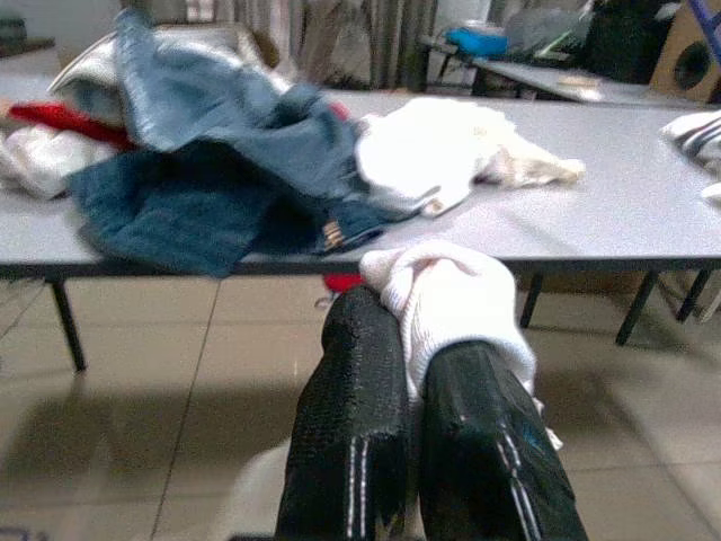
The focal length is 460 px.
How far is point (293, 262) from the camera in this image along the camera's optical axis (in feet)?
1.128

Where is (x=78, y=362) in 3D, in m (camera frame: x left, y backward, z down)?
(0.703, -1.132, 0.221)

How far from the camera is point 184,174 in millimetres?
332

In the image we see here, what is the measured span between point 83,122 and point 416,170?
30.5 centimetres

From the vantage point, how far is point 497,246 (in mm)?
403

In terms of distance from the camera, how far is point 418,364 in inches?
2.69

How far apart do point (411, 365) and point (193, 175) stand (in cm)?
30.1

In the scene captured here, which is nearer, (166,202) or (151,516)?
(166,202)

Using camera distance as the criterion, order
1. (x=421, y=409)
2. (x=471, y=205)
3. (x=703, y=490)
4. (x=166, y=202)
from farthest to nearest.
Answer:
1. (x=703, y=490)
2. (x=471, y=205)
3. (x=166, y=202)
4. (x=421, y=409)

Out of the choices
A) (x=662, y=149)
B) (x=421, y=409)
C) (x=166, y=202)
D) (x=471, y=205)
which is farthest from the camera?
(x=662, y=149)

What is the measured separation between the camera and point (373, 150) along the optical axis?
40.5cm

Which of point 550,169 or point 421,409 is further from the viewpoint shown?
point 550,169

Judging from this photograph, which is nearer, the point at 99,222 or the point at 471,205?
the point at 99,222

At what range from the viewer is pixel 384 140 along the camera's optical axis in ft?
1.395

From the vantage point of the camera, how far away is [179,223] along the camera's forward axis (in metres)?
0.316

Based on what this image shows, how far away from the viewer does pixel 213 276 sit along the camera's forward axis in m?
0.316

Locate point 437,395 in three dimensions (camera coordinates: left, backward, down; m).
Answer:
(-0.010, -0.063, 0.017)

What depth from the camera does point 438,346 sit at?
0.225 ft

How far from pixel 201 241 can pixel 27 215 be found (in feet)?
0.543

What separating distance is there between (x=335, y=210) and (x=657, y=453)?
3.829 feet

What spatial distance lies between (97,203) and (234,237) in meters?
0.110

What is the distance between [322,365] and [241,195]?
0.277 m

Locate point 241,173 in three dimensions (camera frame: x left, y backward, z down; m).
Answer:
(0.085, -0.325, -0.071)
